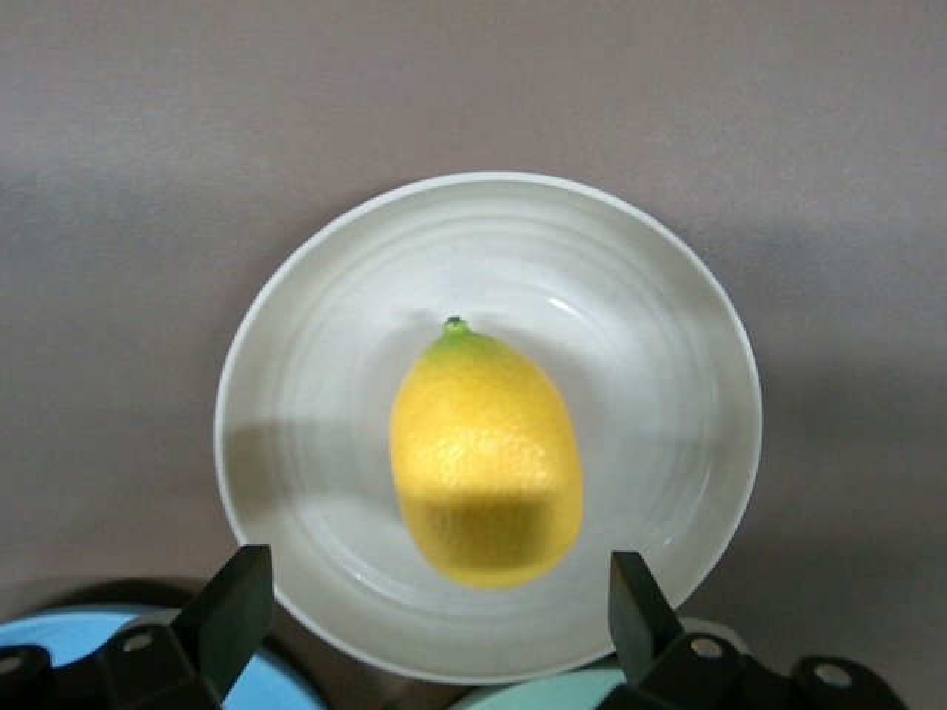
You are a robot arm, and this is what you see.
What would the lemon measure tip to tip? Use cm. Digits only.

8.9

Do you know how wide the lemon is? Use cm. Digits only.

5.7

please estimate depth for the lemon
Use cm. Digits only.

16.6

